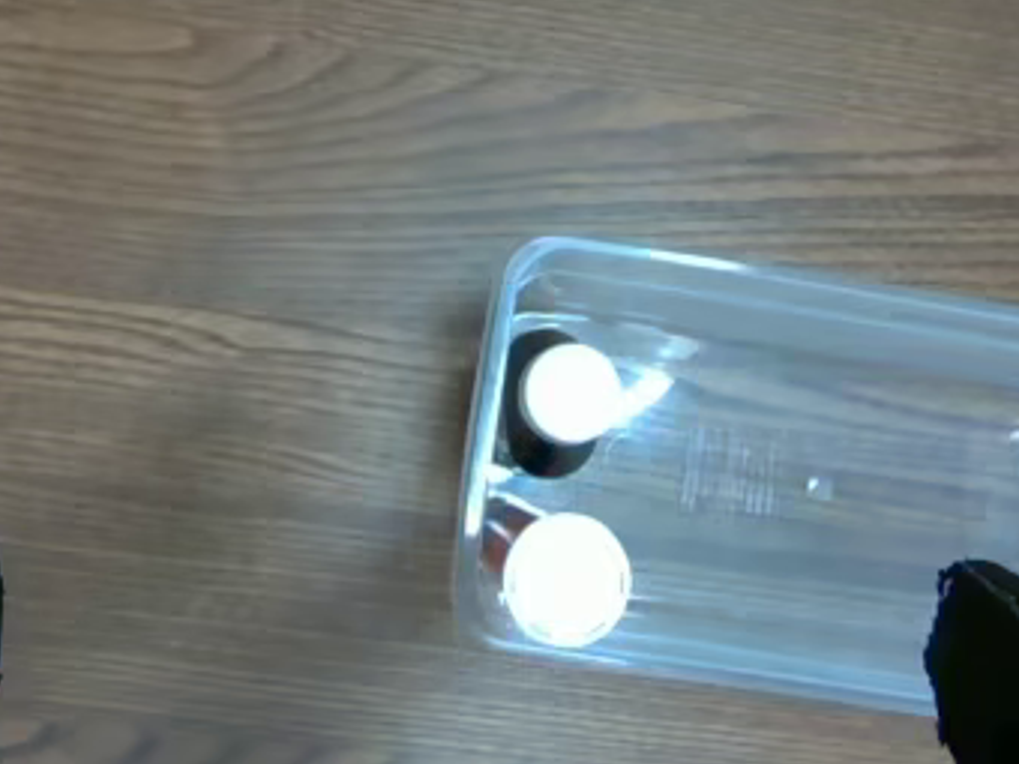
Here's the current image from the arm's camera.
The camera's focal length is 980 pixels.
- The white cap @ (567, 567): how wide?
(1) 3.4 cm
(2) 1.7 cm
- (1) 3.4 cm
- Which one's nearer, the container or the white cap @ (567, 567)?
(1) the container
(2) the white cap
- (2) the white cap
